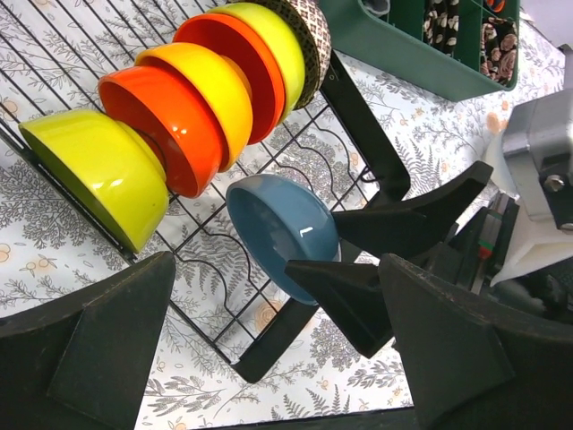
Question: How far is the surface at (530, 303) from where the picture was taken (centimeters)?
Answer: In camera coordinates, the surface at (530, 303) has a depth of 17.1 cm.

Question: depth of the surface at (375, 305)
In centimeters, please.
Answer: The camera sees the surface at (375, 305) at a depth of 20.2 cm.

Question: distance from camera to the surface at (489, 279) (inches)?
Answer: The camera is separated from the surface at (489, 279) by 6.3 in.

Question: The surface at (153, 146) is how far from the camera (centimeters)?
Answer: The z-distance from the camera to the surface at (153, 146) is 25.5 cm.

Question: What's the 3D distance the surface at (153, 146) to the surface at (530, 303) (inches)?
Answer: The distance of the surface at (153, 146) from the surface at (530, 303) is about 9.8 in.

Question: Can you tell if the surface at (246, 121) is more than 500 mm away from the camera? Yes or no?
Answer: No

